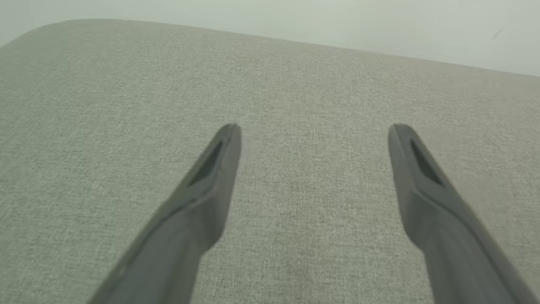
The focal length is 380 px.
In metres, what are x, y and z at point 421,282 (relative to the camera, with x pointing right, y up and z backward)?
(0.083, -0.071, -0.207)

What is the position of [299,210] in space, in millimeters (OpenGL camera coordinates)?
(18, -36, -235)

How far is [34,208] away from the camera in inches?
9.12

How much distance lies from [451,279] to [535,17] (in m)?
0.674

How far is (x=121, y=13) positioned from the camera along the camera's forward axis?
2.009 feet

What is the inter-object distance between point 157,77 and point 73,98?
0.068 metres

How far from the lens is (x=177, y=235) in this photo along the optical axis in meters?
0.077

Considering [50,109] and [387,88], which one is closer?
[50,109]

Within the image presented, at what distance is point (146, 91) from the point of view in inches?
12.64

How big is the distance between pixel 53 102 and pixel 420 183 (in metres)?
0.309

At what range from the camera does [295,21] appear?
59.2 cm

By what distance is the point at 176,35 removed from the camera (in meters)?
0.419

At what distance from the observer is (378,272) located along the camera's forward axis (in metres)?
0.210

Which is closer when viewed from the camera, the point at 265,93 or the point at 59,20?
the point at 265,93

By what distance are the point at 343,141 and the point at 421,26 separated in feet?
1.323

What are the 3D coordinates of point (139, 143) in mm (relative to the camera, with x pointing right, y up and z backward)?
(-91, 7, -272)

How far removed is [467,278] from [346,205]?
177mm

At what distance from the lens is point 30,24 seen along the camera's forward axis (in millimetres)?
641

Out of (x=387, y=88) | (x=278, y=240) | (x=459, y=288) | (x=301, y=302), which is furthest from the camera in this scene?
(x=387, y=88)

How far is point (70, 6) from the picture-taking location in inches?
24.20

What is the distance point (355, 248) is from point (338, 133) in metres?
0.098

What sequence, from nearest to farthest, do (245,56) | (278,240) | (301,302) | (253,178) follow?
(301,302), (278,240), (253,178), (245,56)

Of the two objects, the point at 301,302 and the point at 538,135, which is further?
the point at 538,135
